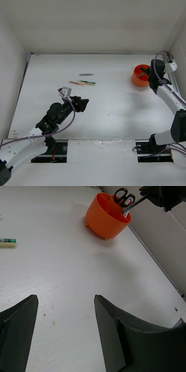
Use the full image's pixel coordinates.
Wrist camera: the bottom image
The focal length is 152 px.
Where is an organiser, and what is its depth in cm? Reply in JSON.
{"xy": [105, 218], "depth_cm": 48.4}
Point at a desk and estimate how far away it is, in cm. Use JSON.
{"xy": [63, 263], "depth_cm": 41.7}
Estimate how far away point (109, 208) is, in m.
0.509
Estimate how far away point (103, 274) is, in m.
0.468
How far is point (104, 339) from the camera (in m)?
0.106
